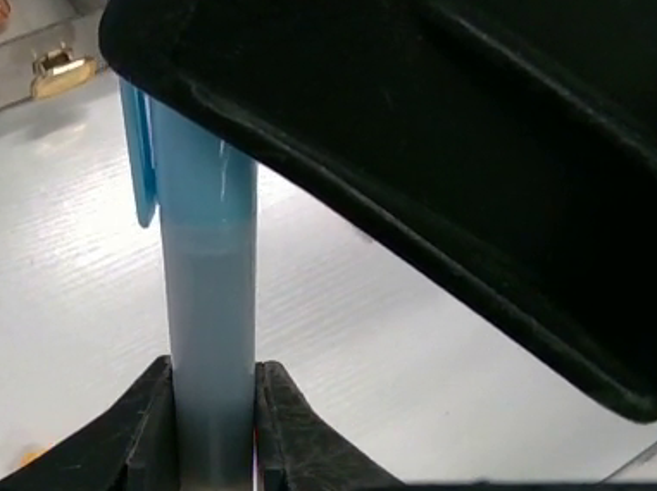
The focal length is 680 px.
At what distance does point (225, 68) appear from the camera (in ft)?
0.253

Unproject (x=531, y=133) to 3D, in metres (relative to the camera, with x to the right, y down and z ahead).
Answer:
(0.023, -0.012, 0.080)

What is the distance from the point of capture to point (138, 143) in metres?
0.097

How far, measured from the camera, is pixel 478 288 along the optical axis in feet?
0.270

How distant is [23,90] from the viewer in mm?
382

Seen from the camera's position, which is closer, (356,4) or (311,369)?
(356,4)

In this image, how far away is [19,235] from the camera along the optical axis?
370 mm

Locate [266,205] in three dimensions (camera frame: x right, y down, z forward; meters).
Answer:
(-0.040, -0.025, 0.432)

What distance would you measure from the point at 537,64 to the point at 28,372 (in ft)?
1.126

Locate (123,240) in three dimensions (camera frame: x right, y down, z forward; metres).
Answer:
(-0.122, -0.003, 0.391)

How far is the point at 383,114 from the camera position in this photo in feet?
0.260

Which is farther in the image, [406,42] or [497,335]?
[497,335]

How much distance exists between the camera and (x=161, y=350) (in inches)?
15.01

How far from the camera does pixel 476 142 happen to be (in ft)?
0.264

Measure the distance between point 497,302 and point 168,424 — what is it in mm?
64

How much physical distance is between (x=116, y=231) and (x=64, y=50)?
4.12 inches

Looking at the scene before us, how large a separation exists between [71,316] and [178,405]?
0.282 metres

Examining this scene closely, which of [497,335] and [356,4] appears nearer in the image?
[356,4]

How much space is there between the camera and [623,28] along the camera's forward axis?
0.077 m

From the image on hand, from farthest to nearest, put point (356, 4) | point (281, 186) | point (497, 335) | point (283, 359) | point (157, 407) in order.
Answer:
point (497, 335) → point (281, 186) → point (283, 359) → point (157, 407) → point (356, 4)

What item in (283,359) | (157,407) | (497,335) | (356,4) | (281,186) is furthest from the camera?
(497,335)

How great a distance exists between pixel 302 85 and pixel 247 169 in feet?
0.061
